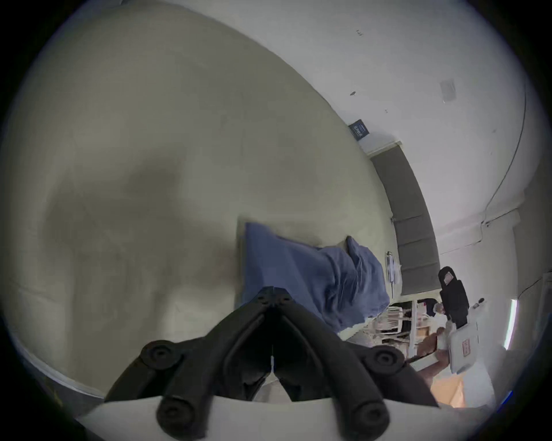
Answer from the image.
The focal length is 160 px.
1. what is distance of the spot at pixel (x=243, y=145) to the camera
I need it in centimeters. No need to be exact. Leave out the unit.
20
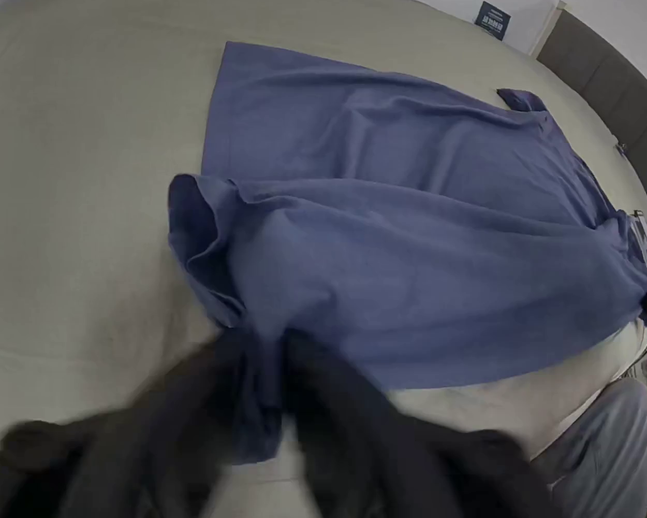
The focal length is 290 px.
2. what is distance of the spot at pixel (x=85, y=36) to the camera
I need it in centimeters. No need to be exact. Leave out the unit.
22
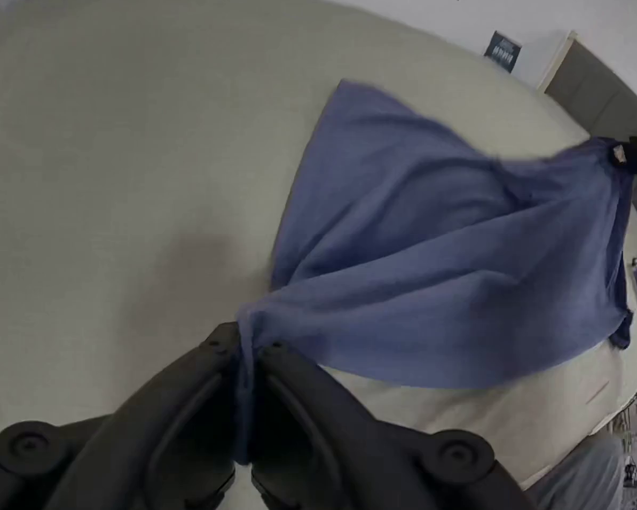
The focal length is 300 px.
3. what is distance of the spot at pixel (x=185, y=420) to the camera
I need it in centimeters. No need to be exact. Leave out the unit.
6
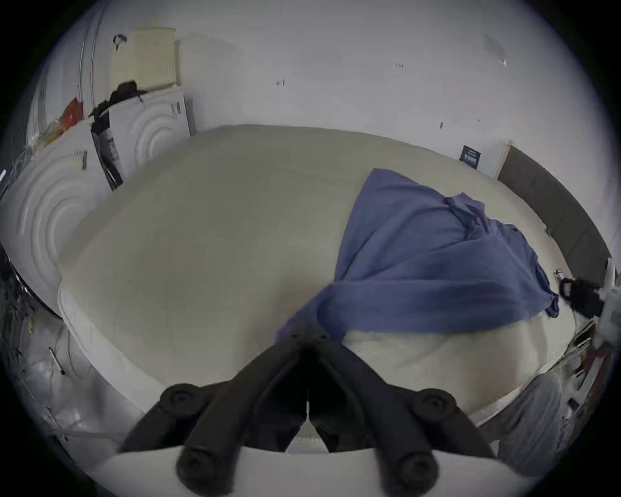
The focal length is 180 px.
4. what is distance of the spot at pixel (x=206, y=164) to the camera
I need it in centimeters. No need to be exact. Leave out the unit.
41
